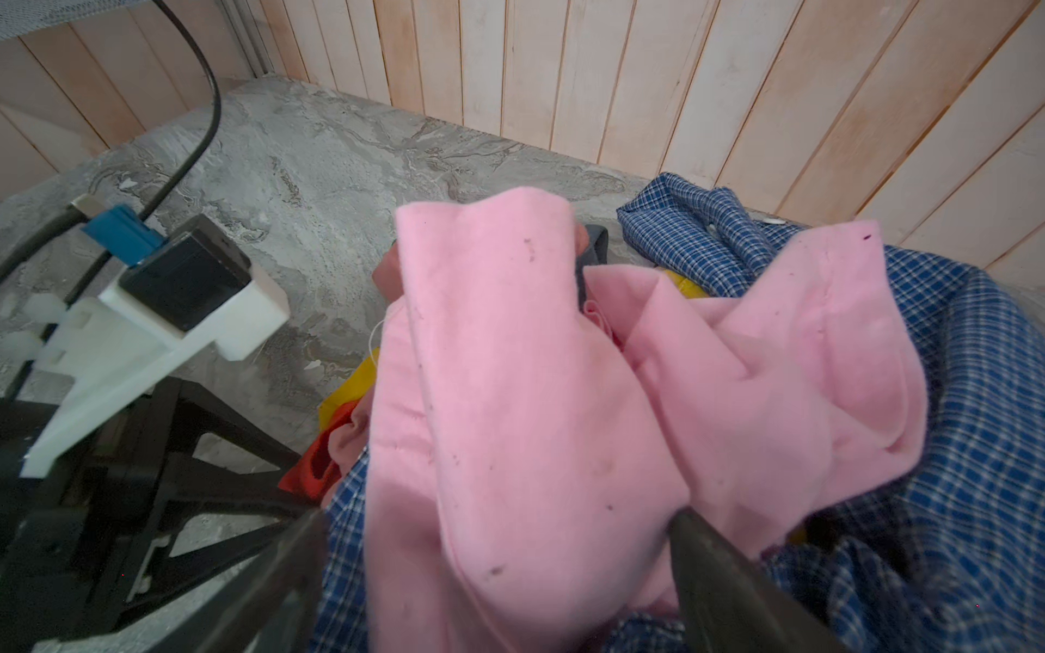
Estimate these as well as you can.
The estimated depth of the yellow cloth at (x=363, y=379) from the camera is 27.9 cm.
